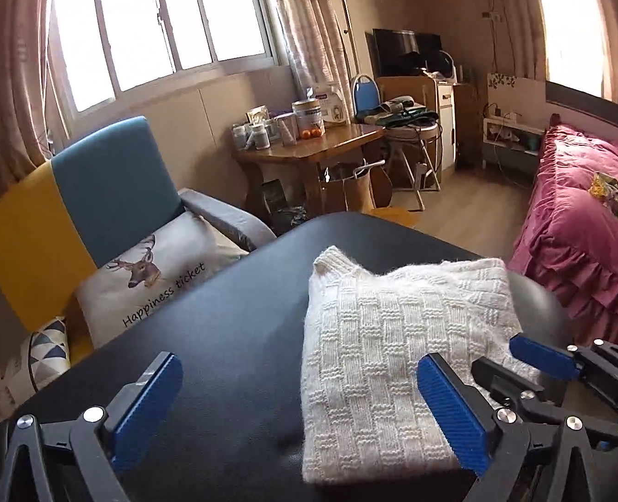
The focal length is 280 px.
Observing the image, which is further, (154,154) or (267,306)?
(154,154)

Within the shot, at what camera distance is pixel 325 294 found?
0.984ft

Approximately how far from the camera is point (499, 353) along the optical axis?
19.8 cm

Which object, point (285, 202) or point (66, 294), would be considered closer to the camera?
point (66, 294)

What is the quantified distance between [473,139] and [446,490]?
2.48m

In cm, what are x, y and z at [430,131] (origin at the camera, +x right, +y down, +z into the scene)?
(66.4, -66.3, 135.4)

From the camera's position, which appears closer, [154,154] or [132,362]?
[132,362]

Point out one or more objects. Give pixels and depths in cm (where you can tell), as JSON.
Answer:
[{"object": "black round table", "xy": [217, 339], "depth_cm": 36.8}, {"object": "cream knitted sweater", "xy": [391, 339], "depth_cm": 23.0}, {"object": "wooden desk", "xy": [312, 150], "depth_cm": 99.0}, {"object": "deer cushion", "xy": [161, 274], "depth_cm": 69.2}, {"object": "pink bed", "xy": [597, 233]}]

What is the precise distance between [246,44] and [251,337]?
1491 mm

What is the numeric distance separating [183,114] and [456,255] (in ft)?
3.94

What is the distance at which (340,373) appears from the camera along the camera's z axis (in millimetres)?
221

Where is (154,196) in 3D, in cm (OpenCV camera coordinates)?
(-52.1, -19.2, 85.1)

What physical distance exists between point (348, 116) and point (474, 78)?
1.52m

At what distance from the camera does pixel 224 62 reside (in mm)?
1137

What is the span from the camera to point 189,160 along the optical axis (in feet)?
3.81

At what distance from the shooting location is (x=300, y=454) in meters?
0.22

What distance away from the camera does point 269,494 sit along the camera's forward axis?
18.9 centimetres

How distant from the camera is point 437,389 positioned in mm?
90
